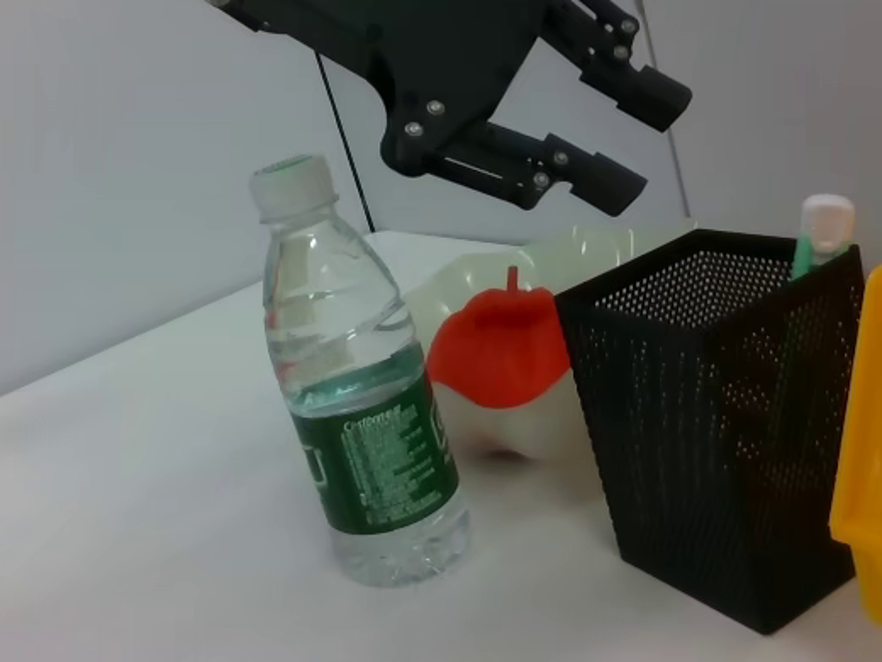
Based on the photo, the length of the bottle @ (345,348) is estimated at 17.8 cm.
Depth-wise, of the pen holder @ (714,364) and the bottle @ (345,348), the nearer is the pen holder.
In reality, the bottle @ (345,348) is 5.8 cm wide.
